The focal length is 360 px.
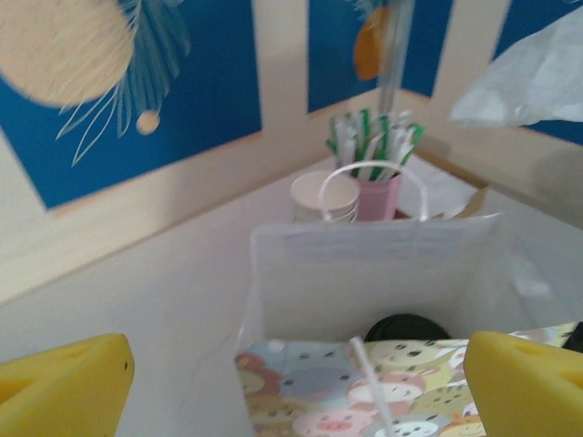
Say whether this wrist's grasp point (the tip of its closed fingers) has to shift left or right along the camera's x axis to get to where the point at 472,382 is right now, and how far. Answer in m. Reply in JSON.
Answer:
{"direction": "right", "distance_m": 0.045}

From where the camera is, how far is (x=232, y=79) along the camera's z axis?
652 millimetres

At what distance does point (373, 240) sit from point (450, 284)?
107 millimetres

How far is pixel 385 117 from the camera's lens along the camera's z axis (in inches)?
22.76

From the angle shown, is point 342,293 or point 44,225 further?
point 44,225

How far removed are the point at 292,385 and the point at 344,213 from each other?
0.826ft

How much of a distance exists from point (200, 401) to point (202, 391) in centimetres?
1.2

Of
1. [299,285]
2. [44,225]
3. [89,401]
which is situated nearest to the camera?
[89,401]

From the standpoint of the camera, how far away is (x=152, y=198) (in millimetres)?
660

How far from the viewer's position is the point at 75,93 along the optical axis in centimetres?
50.0

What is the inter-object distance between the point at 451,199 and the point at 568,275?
22.4 centimetres

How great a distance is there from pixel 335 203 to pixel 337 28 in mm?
494

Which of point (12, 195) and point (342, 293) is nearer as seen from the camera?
point (342, 293)

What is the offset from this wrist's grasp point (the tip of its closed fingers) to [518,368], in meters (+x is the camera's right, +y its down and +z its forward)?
(0.045, -0.004, -0.021)

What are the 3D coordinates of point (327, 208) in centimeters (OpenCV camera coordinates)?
(4.3, -1.1, 43.6)

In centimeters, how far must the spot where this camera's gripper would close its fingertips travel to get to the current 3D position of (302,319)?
28.4

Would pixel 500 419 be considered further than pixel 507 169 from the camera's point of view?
No

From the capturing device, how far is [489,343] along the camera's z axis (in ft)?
0.272

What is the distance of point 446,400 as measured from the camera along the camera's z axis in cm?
25.6

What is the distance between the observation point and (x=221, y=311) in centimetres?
54.9

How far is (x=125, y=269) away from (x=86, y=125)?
247mm

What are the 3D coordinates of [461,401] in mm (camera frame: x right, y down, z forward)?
(124, 135, 260)

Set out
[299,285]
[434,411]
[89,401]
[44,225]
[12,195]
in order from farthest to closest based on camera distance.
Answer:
[44,225] → [12,195] → [299,285] → [434,411] → [89,401]

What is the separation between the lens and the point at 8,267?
1.808 feet

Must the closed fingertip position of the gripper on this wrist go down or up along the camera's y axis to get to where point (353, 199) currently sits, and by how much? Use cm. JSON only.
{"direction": "up", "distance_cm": 5.8}

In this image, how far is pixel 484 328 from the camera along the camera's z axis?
0.312 meters

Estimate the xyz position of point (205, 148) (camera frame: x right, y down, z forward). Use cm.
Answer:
(-16.5, -13.2, 68.3)
